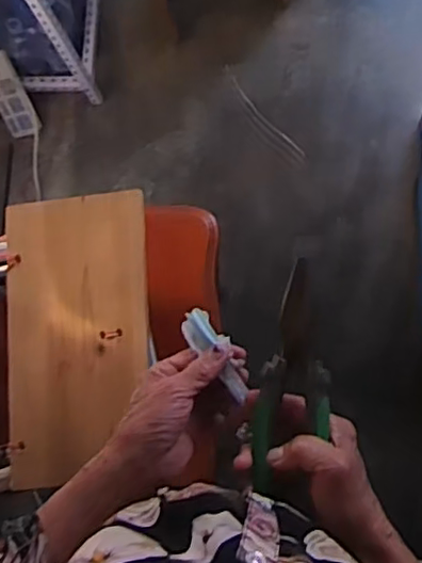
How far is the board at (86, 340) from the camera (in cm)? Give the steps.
Edges: (58, 199), (63, 484)
Actual size across the line of sight: about 35.2 cm
Size in the image = sqrt((63 - 58)^2 + (484 - 199)^2) = 285 px
Focal length: about 670 px
Distance from the camera = focal length * actual size / size in the image = 670 * 35.2 / 285 = 82.8 cm
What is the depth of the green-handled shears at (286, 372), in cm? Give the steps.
Edges: (304, 258), (268, 495)
Actual size across the line of sight: about 18.4 cm
Size in the image = sqrt((304 - 268)^2 + (495 - 258)^2) = 240 px
Distance from the camera = focal length * actual size / size in the image = 670 * 18.4 / 240 = 51.4 cm
